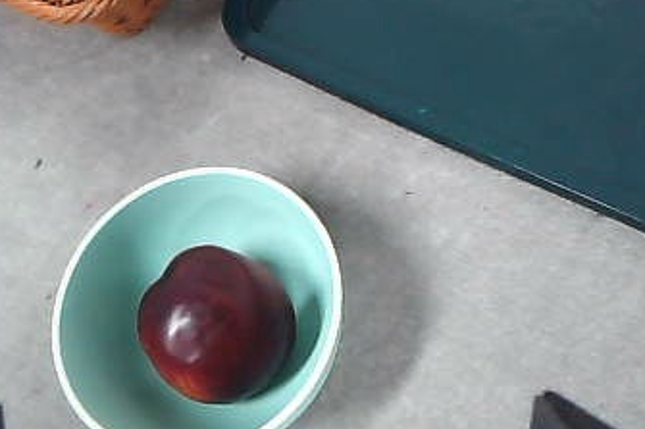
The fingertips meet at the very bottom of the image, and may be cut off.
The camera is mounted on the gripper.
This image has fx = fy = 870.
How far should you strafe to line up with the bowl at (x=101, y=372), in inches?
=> 2.8 in to the left
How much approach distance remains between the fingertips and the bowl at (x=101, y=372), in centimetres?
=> 21.7 cm
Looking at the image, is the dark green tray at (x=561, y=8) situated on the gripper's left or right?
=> right
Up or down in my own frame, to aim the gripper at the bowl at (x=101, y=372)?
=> down
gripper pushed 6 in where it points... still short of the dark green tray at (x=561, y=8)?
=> yes
